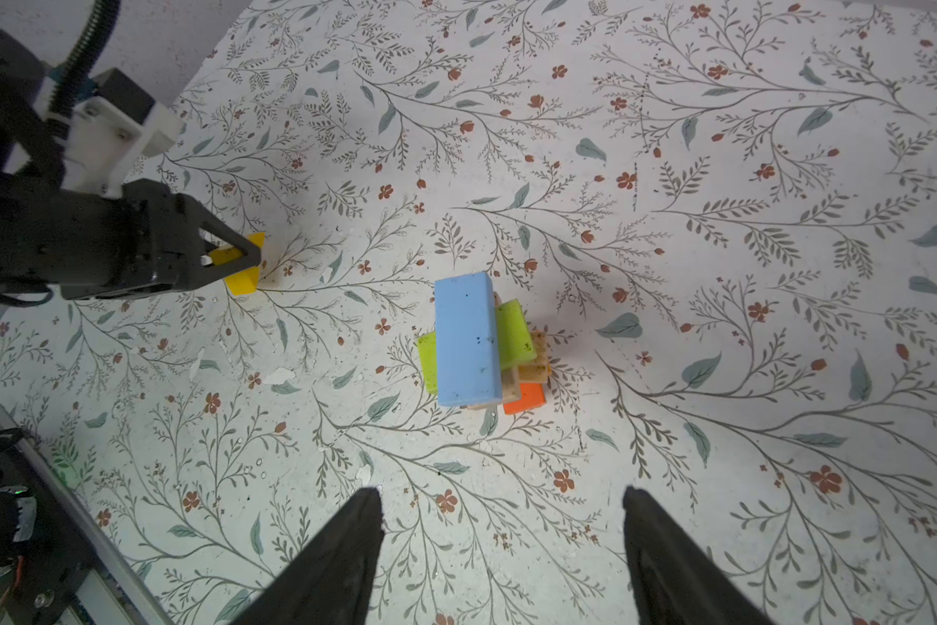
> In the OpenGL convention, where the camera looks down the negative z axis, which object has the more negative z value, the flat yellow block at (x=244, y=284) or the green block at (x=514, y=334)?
the flat yellow block
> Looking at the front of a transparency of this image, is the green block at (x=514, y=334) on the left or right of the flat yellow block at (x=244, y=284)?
right
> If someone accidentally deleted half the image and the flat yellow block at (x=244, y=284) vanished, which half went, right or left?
left
